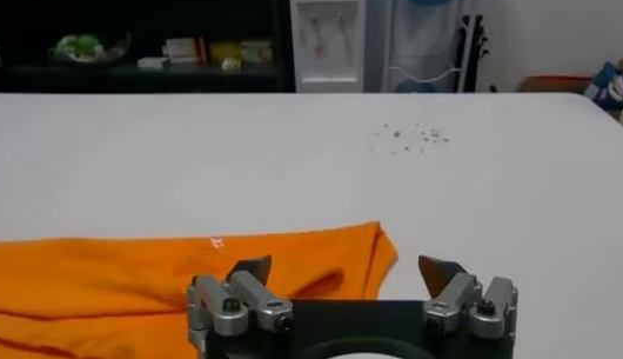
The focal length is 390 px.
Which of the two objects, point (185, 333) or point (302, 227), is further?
point (302, 227)

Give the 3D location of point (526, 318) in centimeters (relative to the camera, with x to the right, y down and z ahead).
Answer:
(17.2, 11.1, 30.4)

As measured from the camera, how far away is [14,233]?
0.421m

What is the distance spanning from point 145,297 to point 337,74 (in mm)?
1452

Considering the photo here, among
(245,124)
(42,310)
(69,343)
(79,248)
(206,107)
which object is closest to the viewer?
(69,343)

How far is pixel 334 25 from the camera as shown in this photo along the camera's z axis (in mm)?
1545

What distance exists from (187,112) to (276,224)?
0.334 m

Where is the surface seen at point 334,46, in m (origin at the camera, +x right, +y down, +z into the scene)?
(0.095, -0.548, 1.596)

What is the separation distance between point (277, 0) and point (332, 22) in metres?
0.275

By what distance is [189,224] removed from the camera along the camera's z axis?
41.9 cm

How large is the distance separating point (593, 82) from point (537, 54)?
0.278 m

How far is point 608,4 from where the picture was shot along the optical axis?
168.2 cm

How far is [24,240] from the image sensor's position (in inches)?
16.16

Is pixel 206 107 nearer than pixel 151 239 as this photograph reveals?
No

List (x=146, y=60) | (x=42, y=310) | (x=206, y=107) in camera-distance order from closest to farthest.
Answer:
1. (x=42, y=310)
2. (x=206, y=107)
3. (x=146, y=60)

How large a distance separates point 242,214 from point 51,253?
18.7 cm

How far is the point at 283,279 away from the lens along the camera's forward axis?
0.346 m

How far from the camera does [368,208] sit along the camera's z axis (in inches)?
16.83

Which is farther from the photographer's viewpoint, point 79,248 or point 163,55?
point 163,55

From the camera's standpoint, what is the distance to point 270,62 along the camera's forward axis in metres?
1.873

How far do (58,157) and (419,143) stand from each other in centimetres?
50.5

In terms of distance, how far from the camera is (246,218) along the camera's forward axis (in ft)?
1.392

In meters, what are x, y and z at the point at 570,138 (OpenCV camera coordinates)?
(0.364, -0.058, 0.528)
